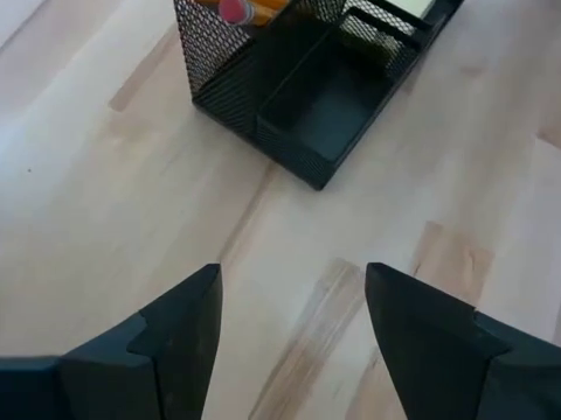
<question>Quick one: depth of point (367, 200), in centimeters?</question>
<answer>23.9 centimeters</answer>
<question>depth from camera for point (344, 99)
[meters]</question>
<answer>0.259 meters</answer>
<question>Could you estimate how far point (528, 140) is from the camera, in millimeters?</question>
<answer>263 millimeters</answer>
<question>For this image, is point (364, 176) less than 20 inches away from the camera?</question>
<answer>Yes</answer>
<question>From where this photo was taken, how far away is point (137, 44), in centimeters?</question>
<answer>26.6 centimeters</answer>
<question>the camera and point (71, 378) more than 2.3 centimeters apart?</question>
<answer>Yes</answer>
